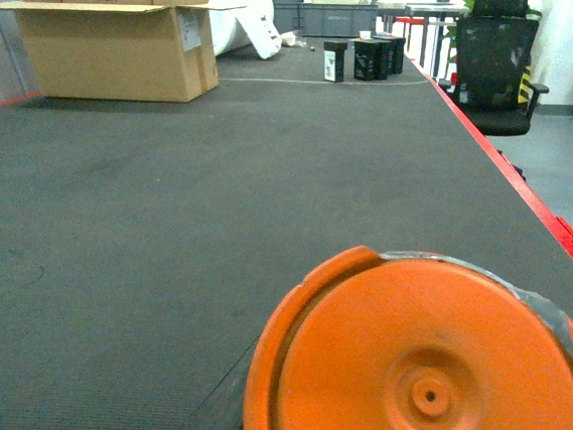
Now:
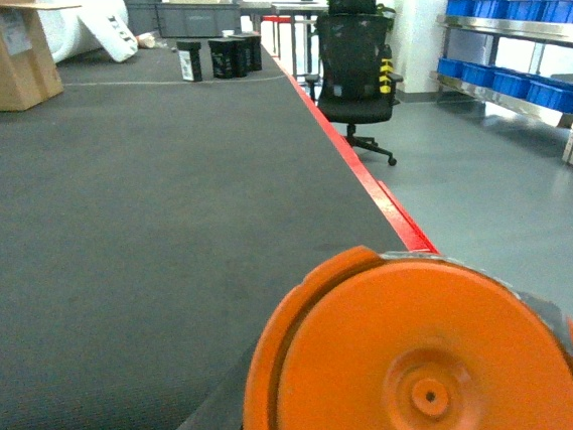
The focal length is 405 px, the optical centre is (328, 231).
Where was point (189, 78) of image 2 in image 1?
[331, 78]
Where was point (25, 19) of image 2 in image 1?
[199, 19]
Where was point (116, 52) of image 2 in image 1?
[263, 50]
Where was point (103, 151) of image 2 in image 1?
[256, 149]
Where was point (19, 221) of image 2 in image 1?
[186, 214]
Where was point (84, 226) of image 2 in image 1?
[244, 228]
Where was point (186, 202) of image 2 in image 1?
[342, 215]
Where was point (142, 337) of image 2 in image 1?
hidden
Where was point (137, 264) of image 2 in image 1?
[299, 281]
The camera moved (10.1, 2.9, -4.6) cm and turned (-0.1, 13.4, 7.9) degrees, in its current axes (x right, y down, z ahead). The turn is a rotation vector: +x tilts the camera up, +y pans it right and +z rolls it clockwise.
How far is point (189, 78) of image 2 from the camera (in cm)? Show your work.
Same point in image 1: (331, 78)
Lens distortion: small
With the camera's turn undone = (331, 78) rotated by (0.1, -13.4, -7.9) degrees = (213, 80)
Shift in x = 213 - 189 = 24 px
Pixels from centre = 213 - 328 = -115 px
Depth = (focal length · move right - pixels from centre · move ahead) / shift = (405 · 10.1 - (-115) · (-4.6)) / 24 = (4090.5 - 529) / 24 = 3561.5 / 24 = 148.4 cm
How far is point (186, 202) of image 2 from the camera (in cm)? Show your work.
Same point in image 1: (342, 215)
Lens distortion: small
With the camera's turn undone = (342, 215) rotated by (0.1, -13.4, -7.9) degrees = (244, 219)
Shift in x = 244 - 186 = 58 px
Pixels from centre = 244 - 328 = -84 px
Depth = (focal length · move right - pixels from centre · move ahead) / shift = (405 · 10.1 - (-84) · (-4.6)) / 58 = (4090.5 - 386.4) / 58 = 3704.1 / 58 = 63.9 cm
